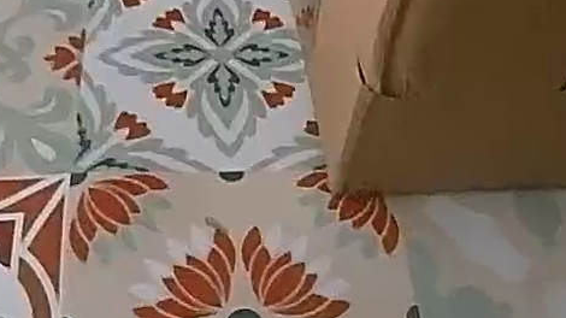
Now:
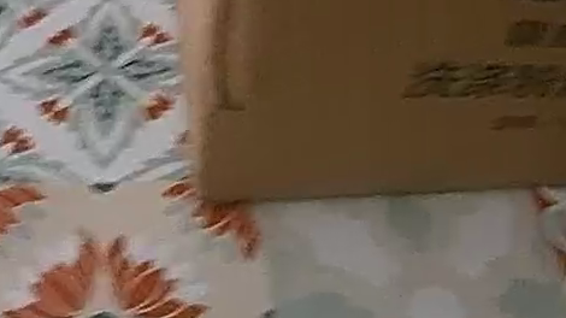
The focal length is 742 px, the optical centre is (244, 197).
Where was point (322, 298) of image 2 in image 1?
[464, 293]
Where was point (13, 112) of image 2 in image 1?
[125, 95]
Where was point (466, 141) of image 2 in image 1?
out of view
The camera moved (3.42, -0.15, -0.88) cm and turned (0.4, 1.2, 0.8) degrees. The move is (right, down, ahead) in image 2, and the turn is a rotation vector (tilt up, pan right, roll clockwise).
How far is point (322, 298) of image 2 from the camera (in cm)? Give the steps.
Match in image 1: (464, 293)
Lens distortion: too large to triangulate
Depth ≈ 20.2 cm
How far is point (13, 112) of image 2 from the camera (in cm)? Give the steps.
Match in image 1: (125, 95)
Lens distortion: too large to triangulate
Depth ≈ 23.5 cm
